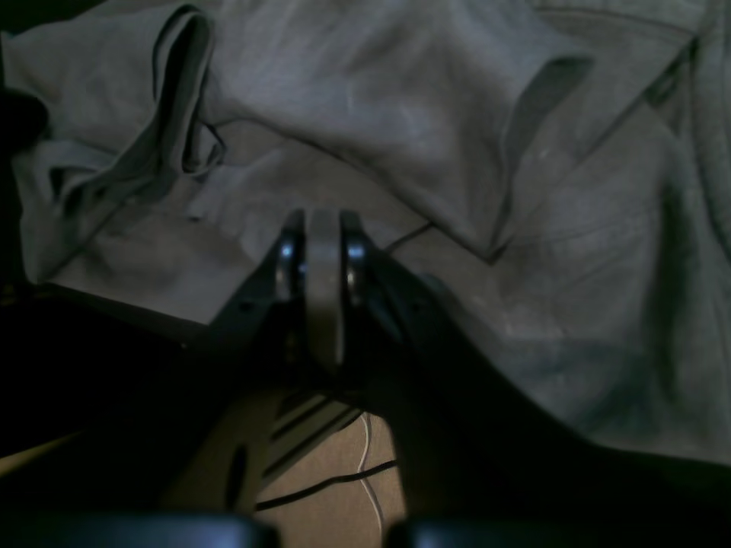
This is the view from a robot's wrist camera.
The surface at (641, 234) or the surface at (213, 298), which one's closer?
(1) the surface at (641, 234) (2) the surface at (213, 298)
(1) the surface at (641, 234)
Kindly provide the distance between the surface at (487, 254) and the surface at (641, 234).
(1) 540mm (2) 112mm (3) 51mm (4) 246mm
(3) 51mm
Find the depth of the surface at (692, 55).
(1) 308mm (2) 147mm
(2) 147mm
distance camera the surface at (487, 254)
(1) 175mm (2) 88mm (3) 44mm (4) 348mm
(1) 175mm
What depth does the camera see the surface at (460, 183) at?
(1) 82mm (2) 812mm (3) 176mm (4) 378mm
(3) 176mm
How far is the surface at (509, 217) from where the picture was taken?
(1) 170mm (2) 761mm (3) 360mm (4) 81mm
(1) 170mm
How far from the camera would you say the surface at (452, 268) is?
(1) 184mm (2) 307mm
(1) 184mm
